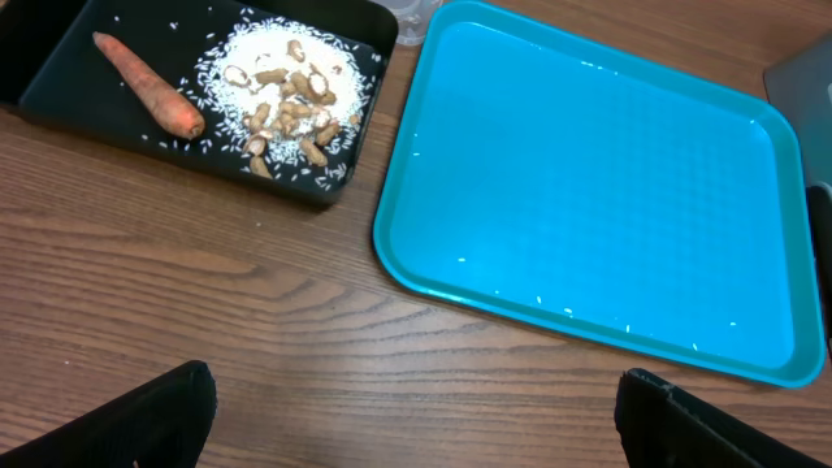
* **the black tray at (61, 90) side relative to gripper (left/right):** left
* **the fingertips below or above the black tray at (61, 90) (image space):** below
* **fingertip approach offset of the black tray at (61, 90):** 26.9cm
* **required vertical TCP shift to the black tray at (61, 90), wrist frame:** 3.1cm up
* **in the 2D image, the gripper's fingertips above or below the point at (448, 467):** above
